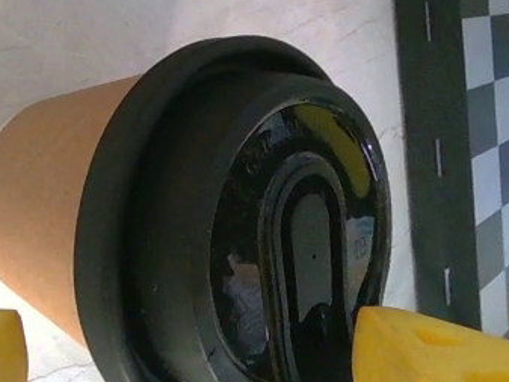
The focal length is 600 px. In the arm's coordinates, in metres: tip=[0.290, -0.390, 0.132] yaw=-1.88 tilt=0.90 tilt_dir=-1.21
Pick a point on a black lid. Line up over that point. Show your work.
Black lid: pixel (240, 255)
Where the gripper would land: (109, 314)
Error right in the image ≈ 0.020 m
Error up in the image ≈ 0.010 m
Image right, in the arm's axes = (cos(yaw), sin(yaw)) = (cos(-1.88), sin(-1.88)) = (-0.304, -0.953)
Image up, in the arm's axes = (-sin(yaw), cos(yaw)) = (0.953, -0.304)
Move = error right × image right + error up × image up = 0.020 × (-0.304, -0.953) + 0.010 × (0.953, -0.304) = (0.003, -0.022) m
New position = tip + move = (0.290, -0.390) + (0.003, -0.022) = (0.293, -0.412) m
Length of the move = √(0.003² + (-0.022)²) = 0.022 m
Lined up to begin with (within 0.02 m)? 0.022 ≥ 0.02, so no
